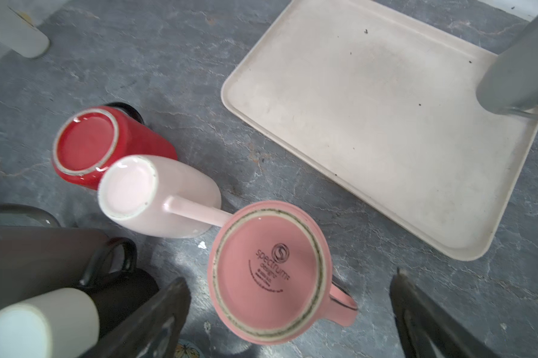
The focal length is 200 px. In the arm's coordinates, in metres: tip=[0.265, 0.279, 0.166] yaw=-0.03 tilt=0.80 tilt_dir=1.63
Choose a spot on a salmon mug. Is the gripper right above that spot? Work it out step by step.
Salmon mug: pixel (274, 290)
Where the gripper would land: (292, 276)
Error right in the picture ≈ -0.013 m
Error up in the picture ≈ -0.007 m
Picture right, in the arm's axes = (cos(yaw), sin(yaw)) = (cos(-0.03), sin(-0.03)) = (1.000, -0.030)
Picture up, in the arm's axes = (-sin(yaw), cos(yaw)) = (0.030, 1.000)
Move = error right × picture right + error up × picture up = -0.013 × (1.000, -0.030) + (-0.007) × (0.030, 1.000) = (-0.013, -0.007) m
Goal = tip + move = (0.265, 0.279) + (-0.013, -0.007) = (0.252, 0.272) m
Length of the move = √((-0.013)² + (-0.007)²) = 0.015 m
Lined up (within 0.02 m)? 0.015 < 0.02, so yes
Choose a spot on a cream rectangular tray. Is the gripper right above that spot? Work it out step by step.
Cream rectangular tray: pixel (354, 83)
Where the gripper would land: (292, 276)
Error right in the picture ≈ 0.086 m
Error up in the picture ≈ 0.230 m
Picture right, in the arm's axes = (cos(yaw), sin(yaw)) = (cos(-0.03), sin(-0.03)) = (1.000, -0.030)
Picture up, in the arm's axes = (-sin(yaw), cos(yaw)) = (0.030, 1.000)
Move = error right × picture right + error up × picture up = 0.086 × (1.000, -0.030) + 0.230 × (0.030, 1.000) = (0.093, 0.227) m
Goal = tip + move = (0.265, 0.279) + (0.093, 0.227) = (0.358, 0.506) m
Length of the move = √(0.093² + 0.227²) = 0.245 m
Lined up (within 0.02 m)? 0.245 ≥ 0.02, so no
